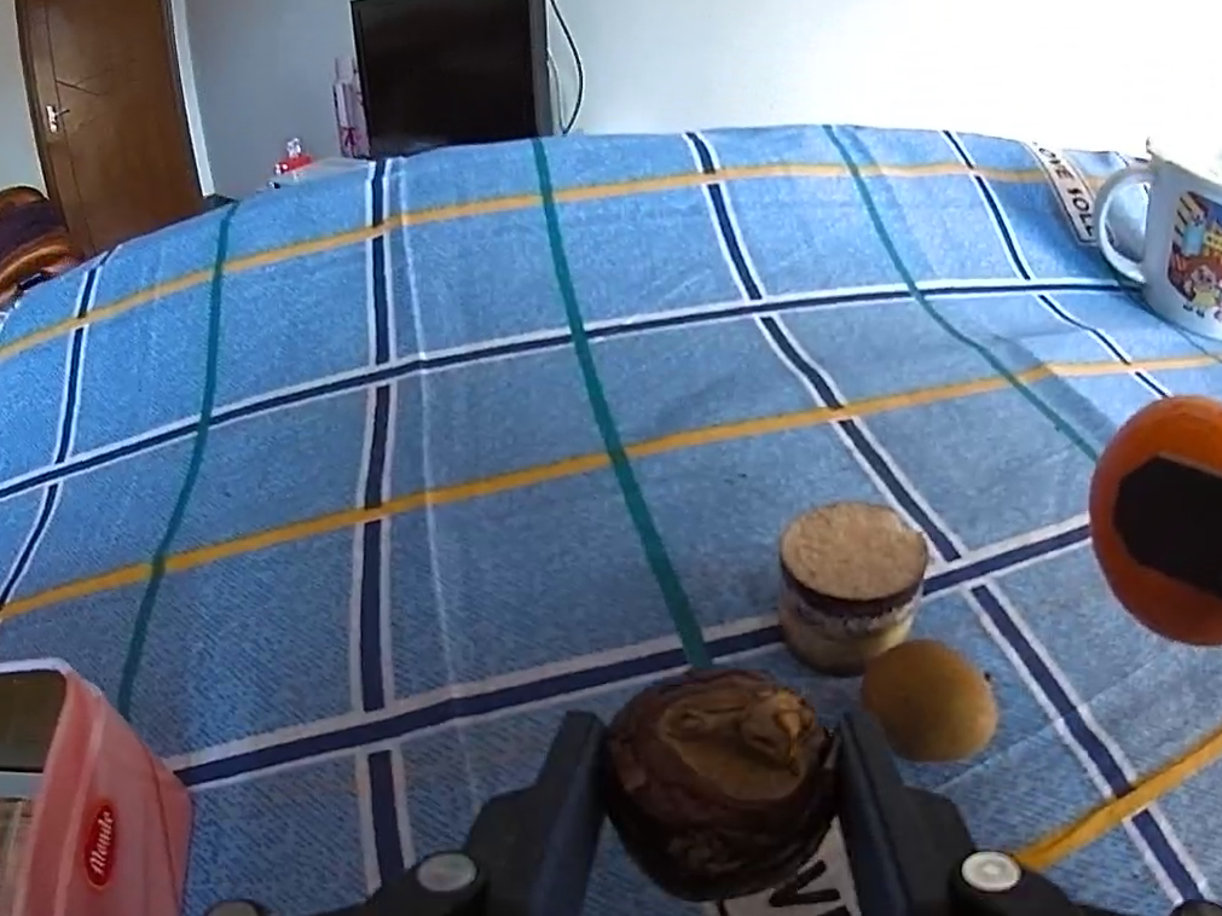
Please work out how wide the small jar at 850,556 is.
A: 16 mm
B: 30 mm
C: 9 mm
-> B
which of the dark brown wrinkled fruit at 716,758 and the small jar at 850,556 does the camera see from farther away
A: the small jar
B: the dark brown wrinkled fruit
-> A
